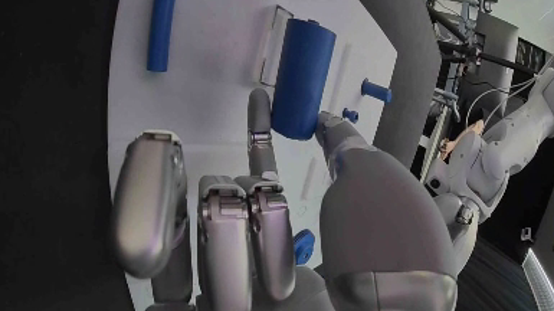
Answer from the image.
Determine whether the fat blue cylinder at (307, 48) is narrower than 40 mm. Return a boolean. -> true
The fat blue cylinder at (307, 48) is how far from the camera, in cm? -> 10.5
